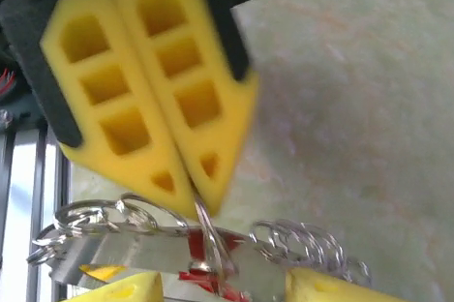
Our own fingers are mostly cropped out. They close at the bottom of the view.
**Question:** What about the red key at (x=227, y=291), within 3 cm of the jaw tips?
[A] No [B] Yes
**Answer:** B

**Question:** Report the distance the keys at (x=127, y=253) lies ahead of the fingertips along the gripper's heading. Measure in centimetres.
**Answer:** 1.4 cm

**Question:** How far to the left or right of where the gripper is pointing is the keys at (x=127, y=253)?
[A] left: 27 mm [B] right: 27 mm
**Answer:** A

